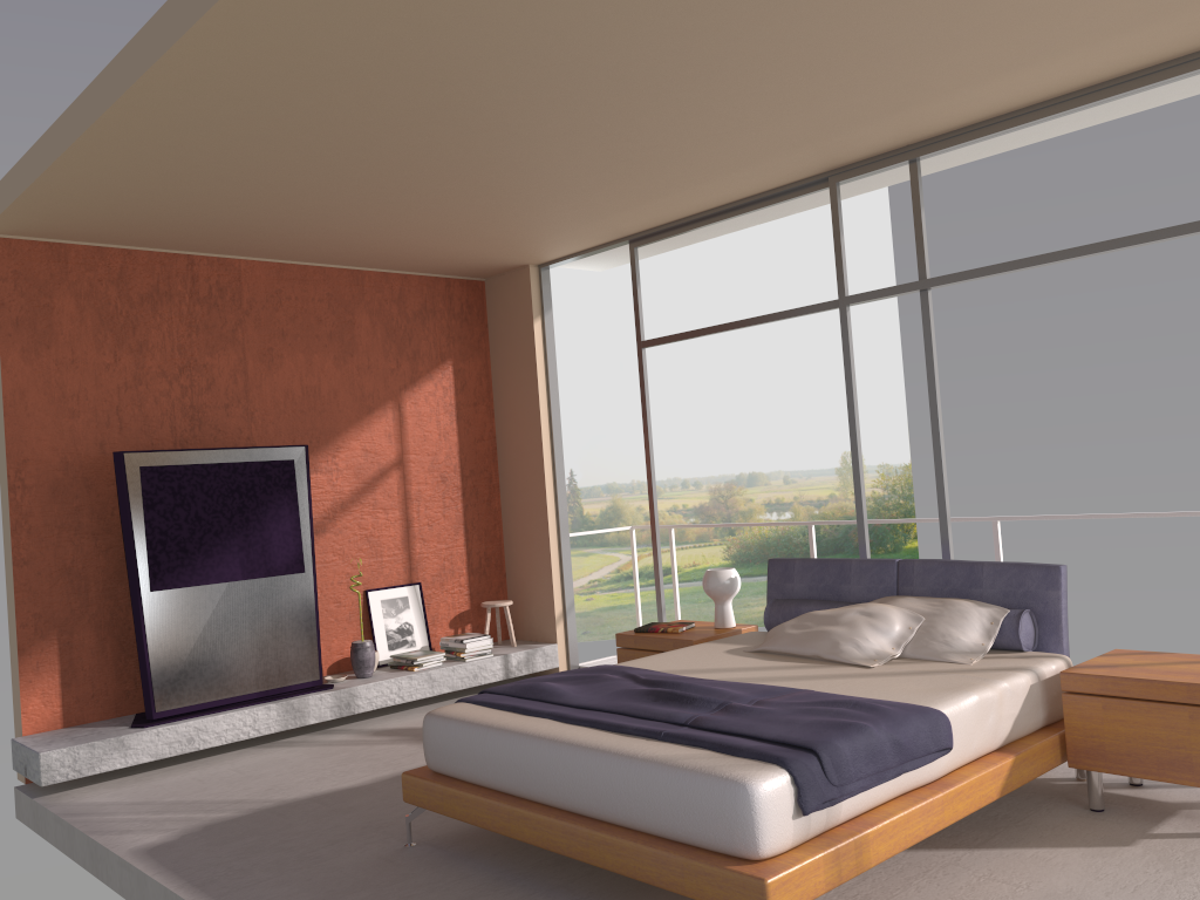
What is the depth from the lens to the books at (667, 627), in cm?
615.6
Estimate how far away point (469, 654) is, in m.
7.526
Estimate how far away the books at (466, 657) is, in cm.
753.0
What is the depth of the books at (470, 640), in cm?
753.8
